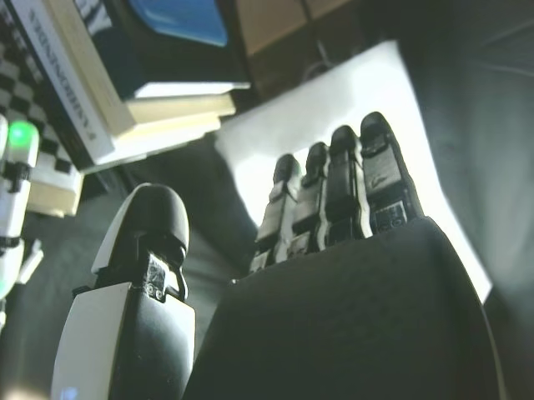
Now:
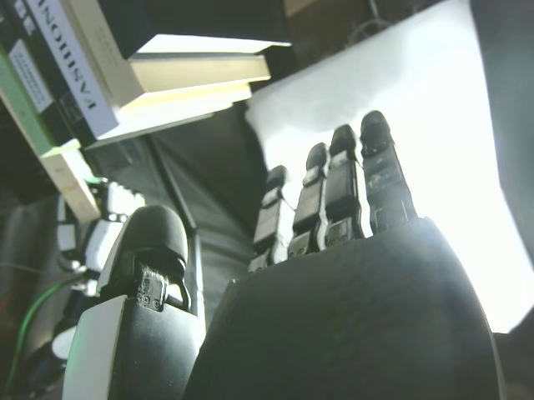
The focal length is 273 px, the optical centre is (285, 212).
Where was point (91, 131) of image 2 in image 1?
[90, 157]
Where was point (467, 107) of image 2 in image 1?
[406, 129]
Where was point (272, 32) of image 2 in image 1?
[234, 75]
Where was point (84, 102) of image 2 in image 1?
[86, 135]
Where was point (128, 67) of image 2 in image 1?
[125, 107]
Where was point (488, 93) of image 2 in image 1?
[421, 117]
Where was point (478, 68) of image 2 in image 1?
[411, 97]
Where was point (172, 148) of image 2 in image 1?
[144, 179]
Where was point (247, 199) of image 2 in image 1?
[220, 224]
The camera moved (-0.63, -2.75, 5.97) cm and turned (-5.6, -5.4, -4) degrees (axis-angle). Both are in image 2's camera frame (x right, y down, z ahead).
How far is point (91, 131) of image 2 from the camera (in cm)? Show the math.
Match in image 1: (90, 157)
Lens distortion: small
With the camera's turn undone = (90, 157) rotated by (5.6, 5.4, 4) degrees = (127, 120)
Shift in x = 127 - 91 = 36 px
Pixels from centre = 127 - 285 = -158 px
Depth = (focal length * move right - pixels from centre * move ahead) / shift = (273 * (-0.63) - (-158) * 5.97) / 36 = (-171.99 - (-943.26)) / 36 = 771.27 / 36 = 21.4 cm
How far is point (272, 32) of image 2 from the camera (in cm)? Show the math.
Match in image 1: (234, 75)
Lens distortion: small
With the camera's turn undone = (234, 75) rotated by (5.6, 5.4, 4) degrees = (269, 39)
Shift in y = 39 - 32 = 7 px, too small to triangulate
Depth: about 25.3 cm
